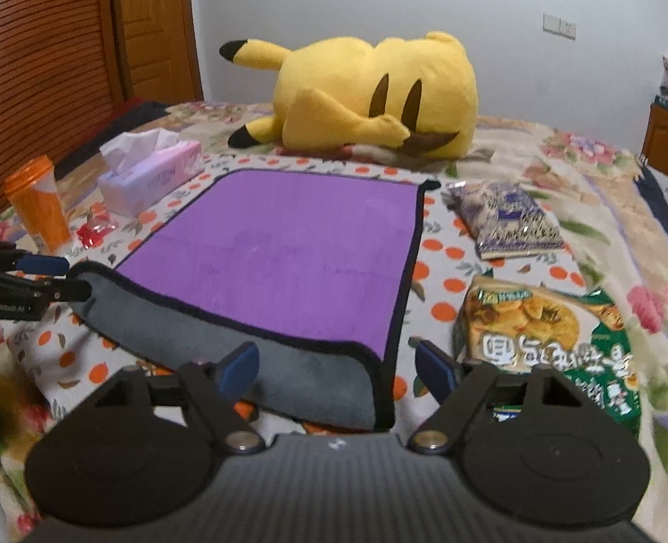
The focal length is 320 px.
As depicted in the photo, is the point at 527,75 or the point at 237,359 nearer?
the point at 237,359

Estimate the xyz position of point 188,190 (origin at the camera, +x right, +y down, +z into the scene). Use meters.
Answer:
(-0.219, -0.121, 0.434)

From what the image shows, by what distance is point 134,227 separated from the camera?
0.36 m

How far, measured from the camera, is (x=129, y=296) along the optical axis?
22.6 cm

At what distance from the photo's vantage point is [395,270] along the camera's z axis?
278 millimetres

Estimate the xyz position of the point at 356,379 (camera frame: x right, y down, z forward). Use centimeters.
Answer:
(1.3, 6.1, 17.3)

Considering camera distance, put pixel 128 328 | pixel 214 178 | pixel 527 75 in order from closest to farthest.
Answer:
pixel 128 328 → pixel 214 178 → pixel 527 75

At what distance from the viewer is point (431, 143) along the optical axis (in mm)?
473

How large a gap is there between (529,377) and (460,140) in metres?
0.50

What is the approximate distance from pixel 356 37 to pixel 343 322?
1.56 meters

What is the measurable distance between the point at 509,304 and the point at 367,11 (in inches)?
62.27

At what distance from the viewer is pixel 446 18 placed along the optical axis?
1.05 m

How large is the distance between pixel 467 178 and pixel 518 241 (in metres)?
0.23

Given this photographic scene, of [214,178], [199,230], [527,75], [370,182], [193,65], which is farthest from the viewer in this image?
[193,65]

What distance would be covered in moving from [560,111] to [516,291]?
154.2cm

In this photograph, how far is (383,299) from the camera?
0.25 m

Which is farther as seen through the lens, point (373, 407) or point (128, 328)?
point (128, 328)

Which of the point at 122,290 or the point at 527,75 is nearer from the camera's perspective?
the point at 122,290

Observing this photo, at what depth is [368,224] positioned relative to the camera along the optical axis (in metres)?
0.33

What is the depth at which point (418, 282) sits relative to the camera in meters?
0.27

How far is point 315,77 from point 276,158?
0.16m

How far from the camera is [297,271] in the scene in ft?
0.92

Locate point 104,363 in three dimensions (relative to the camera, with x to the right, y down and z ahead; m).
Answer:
(-0.188, 0.075, 0.204)
